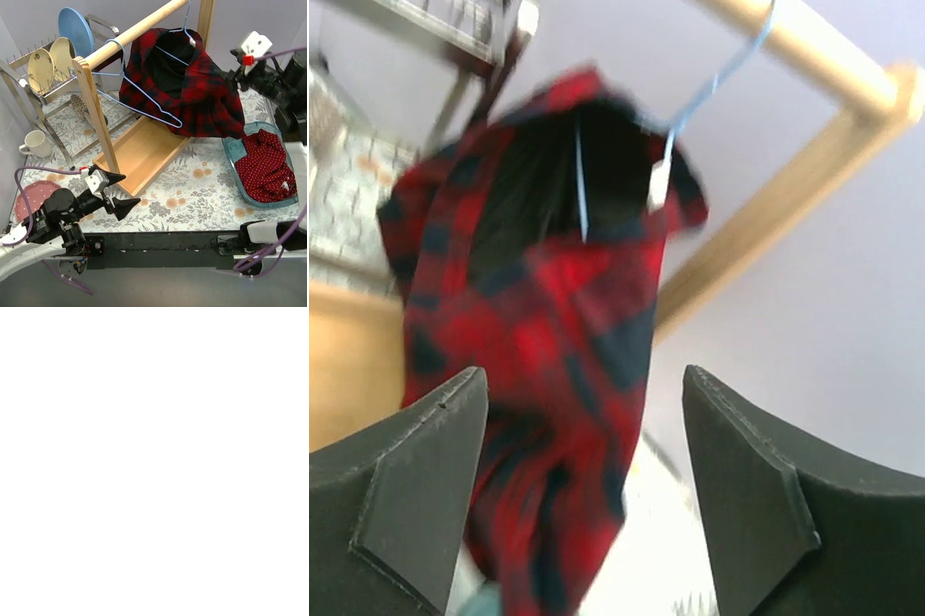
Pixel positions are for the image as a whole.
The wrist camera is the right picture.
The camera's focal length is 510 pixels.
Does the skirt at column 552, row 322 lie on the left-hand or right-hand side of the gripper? left
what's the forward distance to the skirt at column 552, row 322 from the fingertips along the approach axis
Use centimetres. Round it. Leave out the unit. 13
